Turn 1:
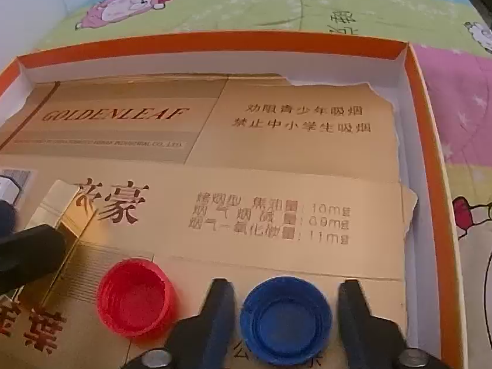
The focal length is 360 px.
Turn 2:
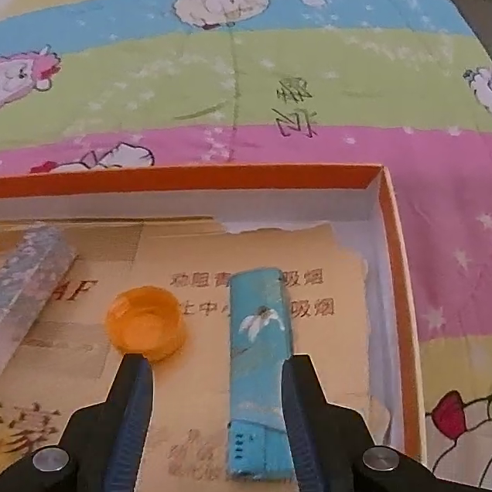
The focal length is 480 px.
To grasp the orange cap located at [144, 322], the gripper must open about 3 centimetres.
